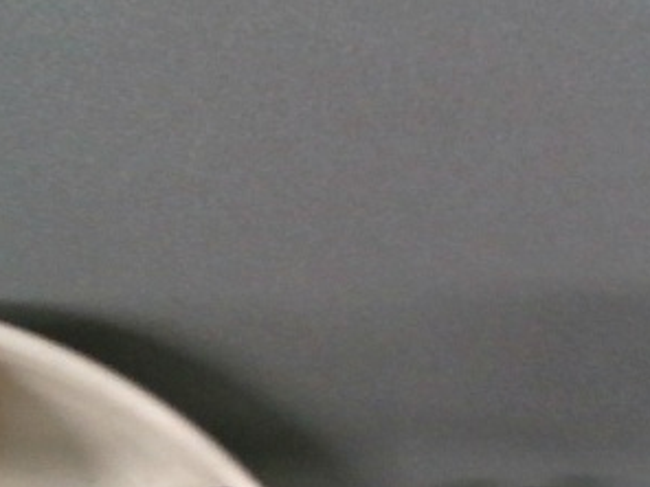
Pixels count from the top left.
The plate near (157, 461) is how far from the camera, in centimetres? Round it. Say it as you would aloud.
Sixteen centimetres
Quick check: how far is the plate near (157, 461) from the spot at pixel (528, 358), in centimetres? Round it. Say it as you would aloud.
Seven centimetres
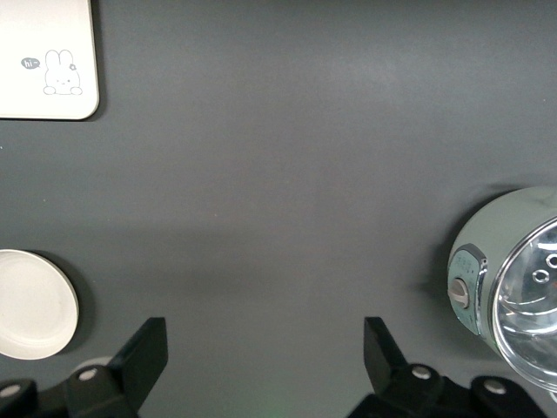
The plate near (35, 305) is how far from the camera, in centimetres? Round it. Say it as you would aloud.
Fifty-seven centimetres
Quick check: how far is the table near (278, 192) from the plate near (35, 305), in centimetres? Round it. Say it as you would aloud.
Forty-seven centimetres
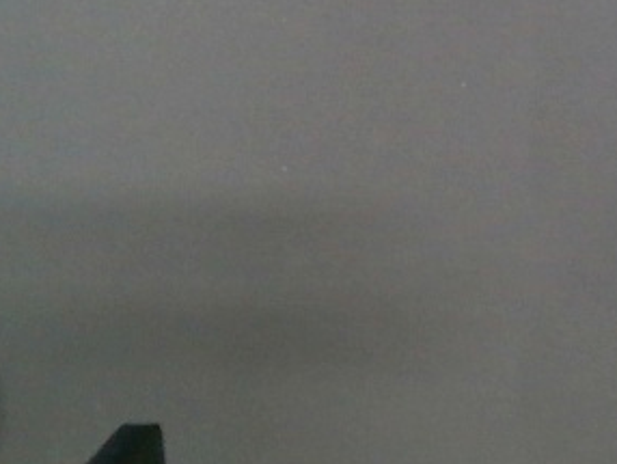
The spot at pixel (259, 216) is how far from the camera, in centimetres? Round it. Say it as you would aloud.
Fifty-five centimetres
Quick check: how far is the spot at pixel (259, 216) from the spot at pixel (503, 454), in centimetres? Round it. Say it as you would aloud.
Twenty-three centimetres
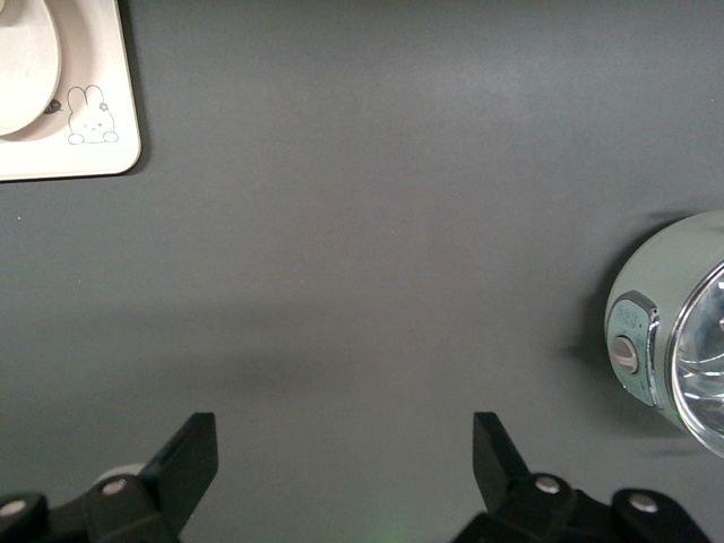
The spot at pixel (111, 281) is how far from the camera, in centimetres? Round it. Say it as you would aloud.
Fifty-four centimetres
Quick check: how far is the kettle near (673, 328) from the spot at pixel (111, 281), in centimetres? Round it. Say it as you would aloud.
Sixty-two centimetres
